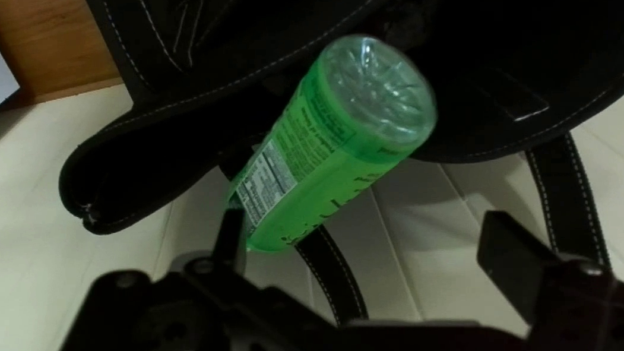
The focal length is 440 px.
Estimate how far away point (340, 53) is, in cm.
20.9
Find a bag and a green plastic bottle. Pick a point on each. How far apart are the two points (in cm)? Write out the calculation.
Bag: pixel (527, 41), depth ≈ 37.8 cm
Green plastic bottle: pixel (355, 122), depth ≈ 19.5 cm
Gap in the image plane ≈ 20.4 cm
Depth gap = 37.8 − 19.5 = 18.3 cm
Total distance = √(gap in the image plane² + depth gap²) = √(20.4² + 18.3²) = 27.4 cm
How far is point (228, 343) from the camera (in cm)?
10.0
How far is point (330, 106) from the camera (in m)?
0.199
